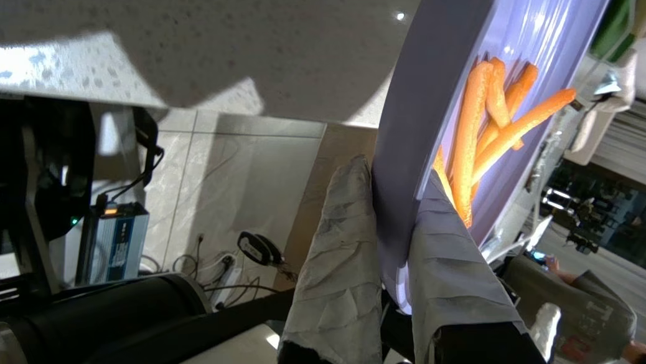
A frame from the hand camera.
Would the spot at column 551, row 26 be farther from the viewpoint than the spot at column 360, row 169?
yes
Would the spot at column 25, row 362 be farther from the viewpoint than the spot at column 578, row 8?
yes
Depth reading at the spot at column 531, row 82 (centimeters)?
19.9 cm
